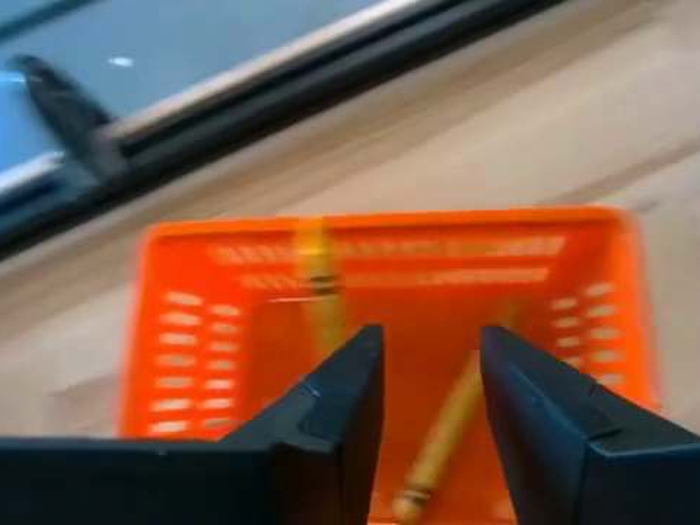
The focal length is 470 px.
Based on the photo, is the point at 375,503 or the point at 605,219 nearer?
the point at 605,219

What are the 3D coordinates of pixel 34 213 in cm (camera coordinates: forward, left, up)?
(21.5, 13.4, 2.1)

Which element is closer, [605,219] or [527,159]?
[605,219]

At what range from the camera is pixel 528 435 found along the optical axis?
76 millimetres

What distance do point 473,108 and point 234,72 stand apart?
0.360ft

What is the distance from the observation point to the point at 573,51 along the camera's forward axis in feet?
0.689

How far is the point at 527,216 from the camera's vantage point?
13.5cm

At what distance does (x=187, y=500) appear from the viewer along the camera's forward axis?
0.118ft

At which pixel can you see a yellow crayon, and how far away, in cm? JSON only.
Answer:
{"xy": [441, 435], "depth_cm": 16.8}

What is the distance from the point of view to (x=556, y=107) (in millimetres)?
204

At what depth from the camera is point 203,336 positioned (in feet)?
0.571

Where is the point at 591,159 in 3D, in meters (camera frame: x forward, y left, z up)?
(0.194, -0.104, 0.044)

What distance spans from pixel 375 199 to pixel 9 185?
0.157 meters

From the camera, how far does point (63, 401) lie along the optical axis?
205mm

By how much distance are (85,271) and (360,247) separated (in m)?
0.138

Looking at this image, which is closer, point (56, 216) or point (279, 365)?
point (279, 365)

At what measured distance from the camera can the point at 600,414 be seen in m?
0.062

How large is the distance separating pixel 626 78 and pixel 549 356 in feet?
0.589
